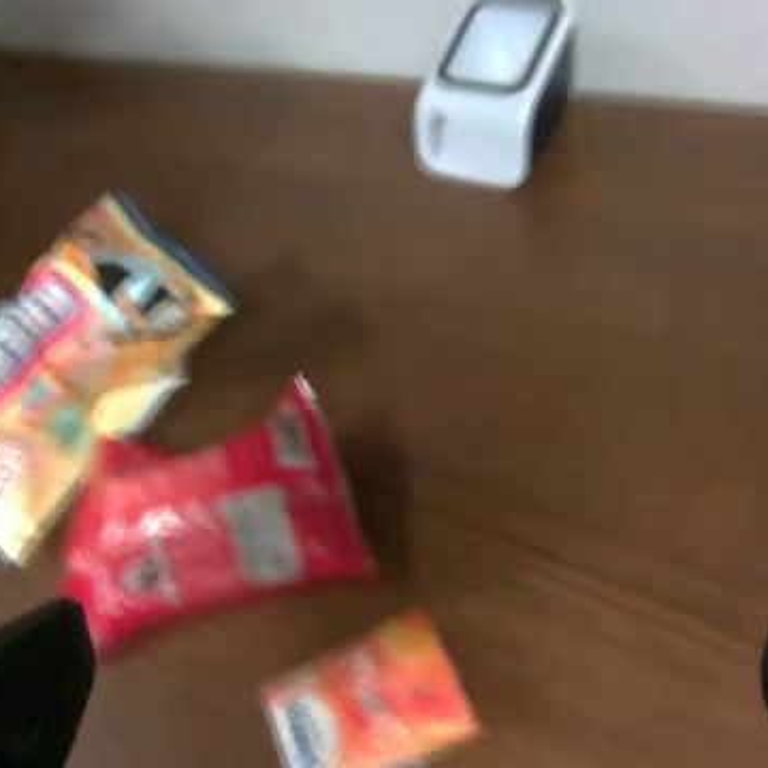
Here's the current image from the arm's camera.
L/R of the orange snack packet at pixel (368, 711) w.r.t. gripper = left
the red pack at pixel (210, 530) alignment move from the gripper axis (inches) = left: 4 / down: 5
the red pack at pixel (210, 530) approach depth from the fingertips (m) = 0.19
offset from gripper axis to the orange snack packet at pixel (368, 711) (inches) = left: 1 / down: 6
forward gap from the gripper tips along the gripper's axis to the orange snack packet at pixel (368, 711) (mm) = 124
